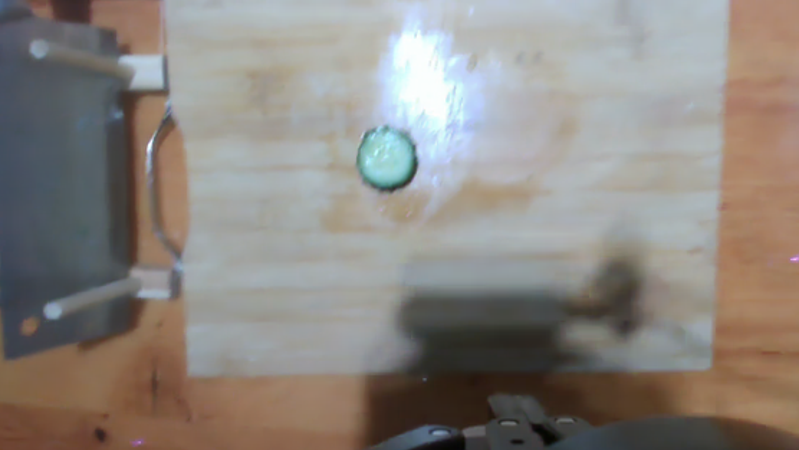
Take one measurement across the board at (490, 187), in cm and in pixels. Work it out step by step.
Actual size ≈ 32.3 cm
Edges: (190, 187), (719, 187)
Apparent size = 719 − 190 = 529 px
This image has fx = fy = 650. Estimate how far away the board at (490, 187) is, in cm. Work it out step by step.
Depth = focal length × actual size / apparent size = 650 × 32.3 / 529 = 39.7 cm
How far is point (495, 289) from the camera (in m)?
0.41
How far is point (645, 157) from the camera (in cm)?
39.3
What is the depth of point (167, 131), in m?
0.41
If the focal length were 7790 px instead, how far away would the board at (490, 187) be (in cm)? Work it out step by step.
Depth = focal length × actual size / apparent size = 7790 × 32.3 / 529 = 475.6 cm
